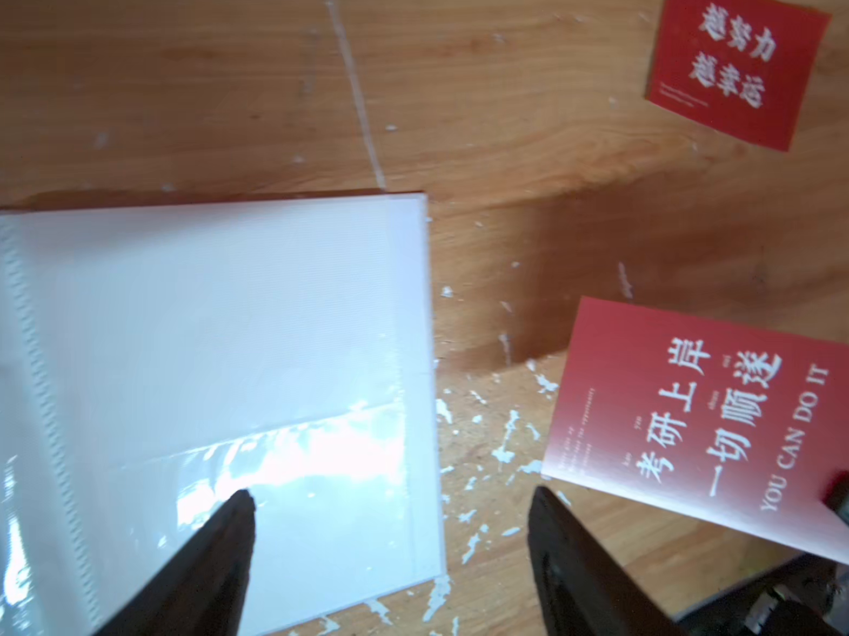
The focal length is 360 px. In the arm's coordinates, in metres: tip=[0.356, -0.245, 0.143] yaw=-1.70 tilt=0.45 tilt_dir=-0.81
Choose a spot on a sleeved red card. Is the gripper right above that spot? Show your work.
Sleeved red card: pixel (715, 421)
Spot straight below the gripper: (326, 373)
Gap right in the image ≈ 0.179 m
Gap up in the image ≈ -0.014 m
Image right, in the arm's axes = (cos(yaw), sin(yaw)) = (cos(-1.70), sin(-1.70)) = (-0.129, -0.992)
Image up, in the arm's axes = (-sin(yaw), cos(yaw)) = (0.992, -0.129)
Move = gap right × image right + gap up × image up = 0.179 × (-0.129, -0.992) + (-0.014) × (0.992, -0.129) = (-0.037, -0.176) m
Target = tip + move = (0.356, -0.245) + (-0.037, -0.176) = (0.319, -0.421) m
Length of the move = √((-0.037)² + (-0.176)²) = 0.180 m
Lined up (within 0.02 m)? 0.180 ≥ 0.02, so no
